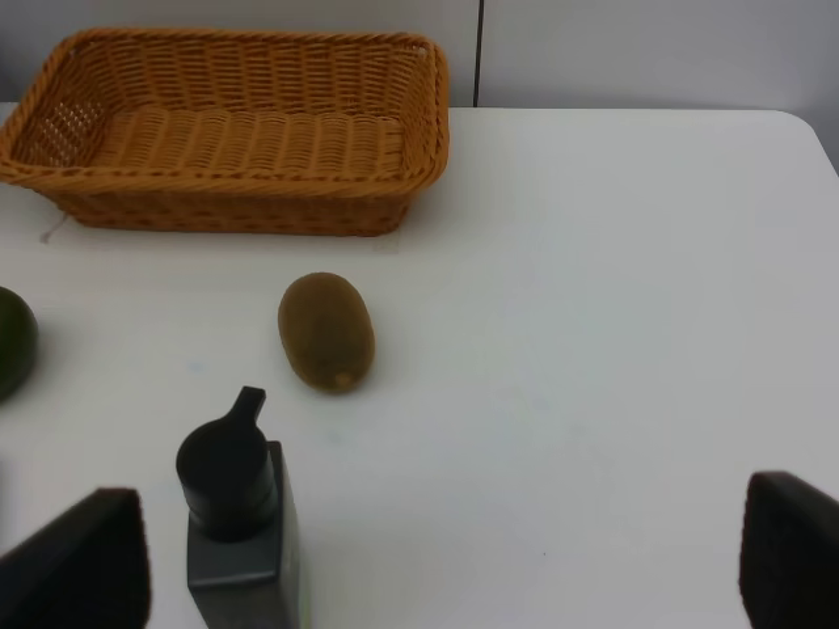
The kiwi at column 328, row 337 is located 33 centimetres from the end effector's fingertips.
